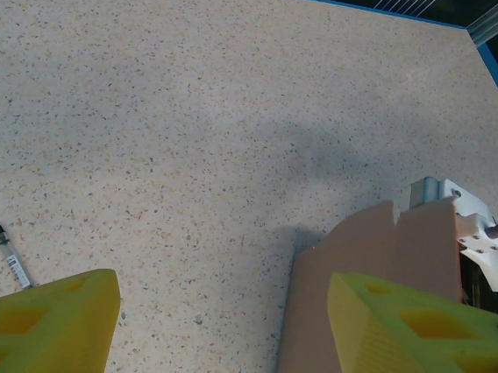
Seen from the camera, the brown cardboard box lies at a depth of 20.5 cm.
